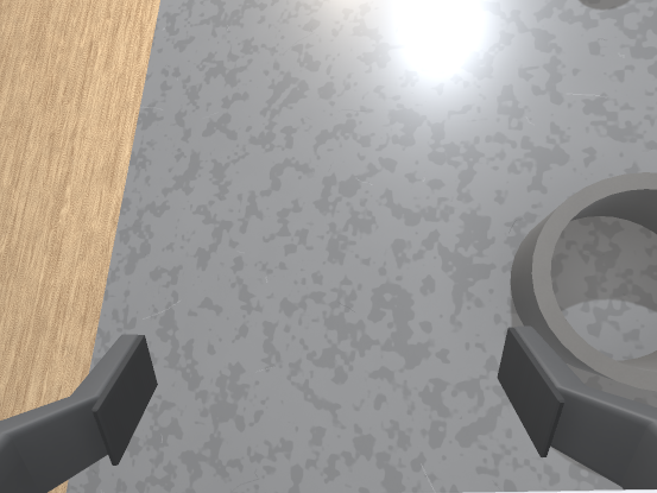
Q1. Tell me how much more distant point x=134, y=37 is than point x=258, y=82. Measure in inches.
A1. 44.4

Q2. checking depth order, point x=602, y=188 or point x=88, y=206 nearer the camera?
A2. point x=602, y=188

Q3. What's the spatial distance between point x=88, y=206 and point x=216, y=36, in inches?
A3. 49.6

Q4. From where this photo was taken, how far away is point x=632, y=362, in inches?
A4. 7.7

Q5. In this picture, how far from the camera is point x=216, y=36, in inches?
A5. 11.9

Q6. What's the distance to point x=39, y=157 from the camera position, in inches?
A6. 56.0

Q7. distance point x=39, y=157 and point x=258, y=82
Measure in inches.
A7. 59.9

